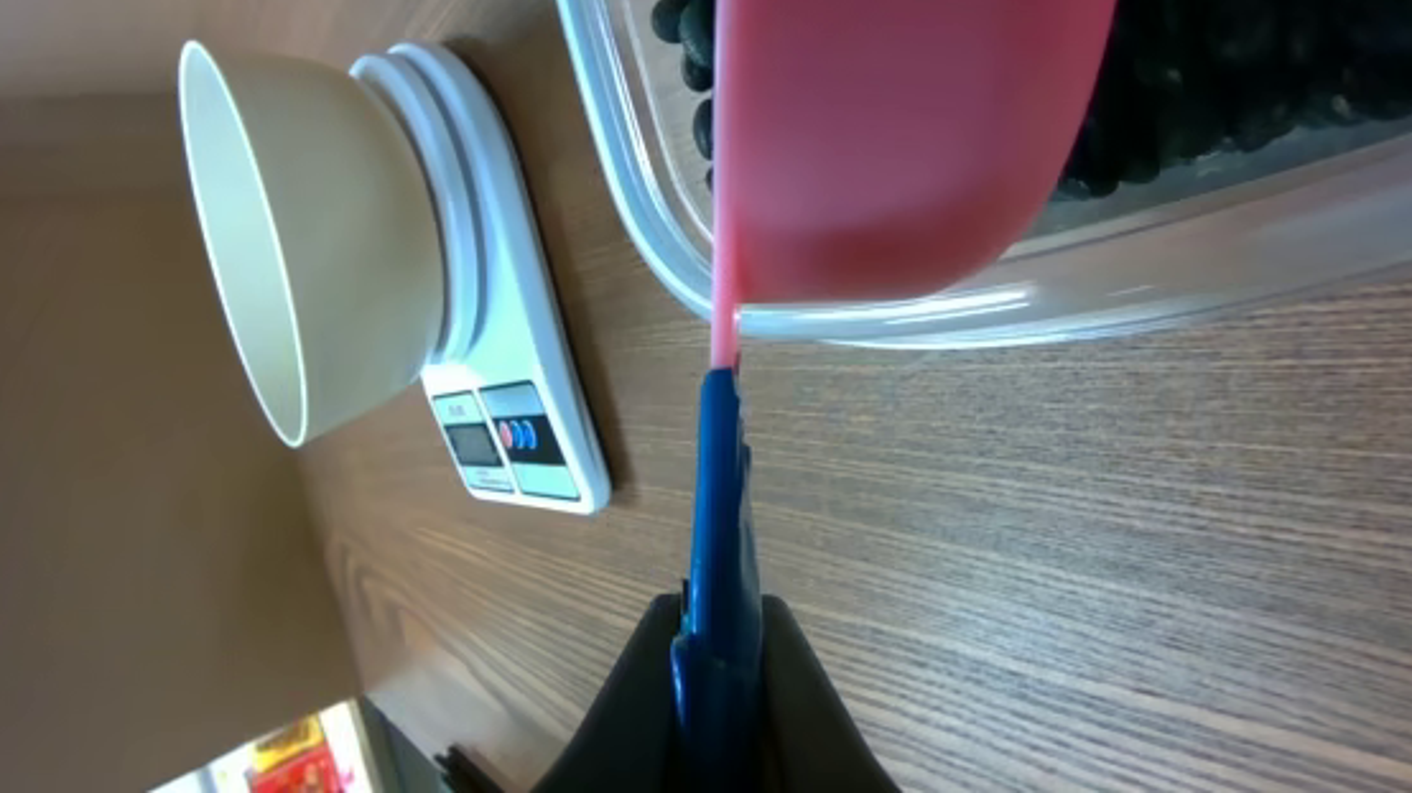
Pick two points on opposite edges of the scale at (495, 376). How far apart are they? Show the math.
Physical size: about 21.1 cm
Opposite edges: (404, 45), (537, 506)
Size in the image = sqrt((537 - 404)^2 + (506 - 45)^2) = 480 px
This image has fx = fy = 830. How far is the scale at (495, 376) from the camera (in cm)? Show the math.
Distance = focal length * physical size / size in the image = 830 * 21.1 / 480 = 36.5 cm
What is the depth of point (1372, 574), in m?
0.140
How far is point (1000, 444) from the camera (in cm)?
19.4
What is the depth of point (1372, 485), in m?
0.137
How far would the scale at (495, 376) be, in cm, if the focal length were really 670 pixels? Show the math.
Distance = focal length * physical size / size in the image = 670 * 21.1 / 480 = 29.5 cm
